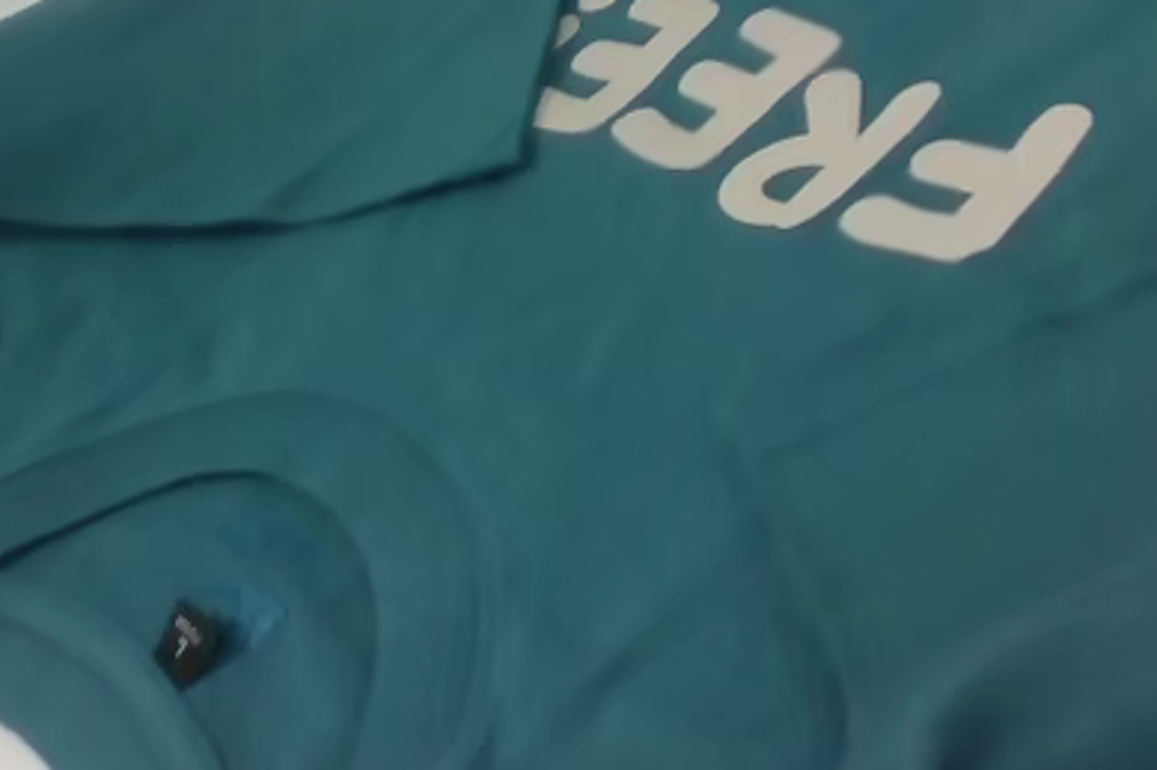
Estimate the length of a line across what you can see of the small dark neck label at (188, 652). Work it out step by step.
True span ≈ 1.5 cm
Edge pixels: (175, 681), (208, 614)
Span in pixels = √((208 - 175)² + (681 - 614)²) = 75 px
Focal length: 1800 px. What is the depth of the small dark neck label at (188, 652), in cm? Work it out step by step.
Depth = focal length · true span / span in pixels = 1800 · 1.5 / 75 = 36.0 cm
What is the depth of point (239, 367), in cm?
45.3
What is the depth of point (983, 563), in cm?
30.3
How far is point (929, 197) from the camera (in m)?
0.372
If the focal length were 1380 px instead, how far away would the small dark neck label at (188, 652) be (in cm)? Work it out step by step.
Depth = focal length · true span / span in pixels = 1380 · 1.5 / 75 = 27.6 cm
